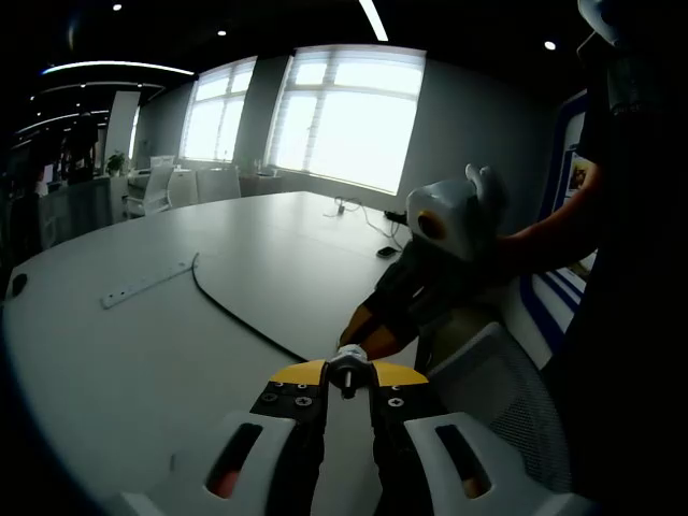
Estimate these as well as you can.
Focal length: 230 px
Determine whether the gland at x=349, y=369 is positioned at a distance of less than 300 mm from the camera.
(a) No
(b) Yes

(b) Yes

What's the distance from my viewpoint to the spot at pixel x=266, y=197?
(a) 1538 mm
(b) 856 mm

(a) 1538 mm

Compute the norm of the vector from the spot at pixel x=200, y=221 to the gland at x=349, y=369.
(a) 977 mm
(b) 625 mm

(a) 977 mm

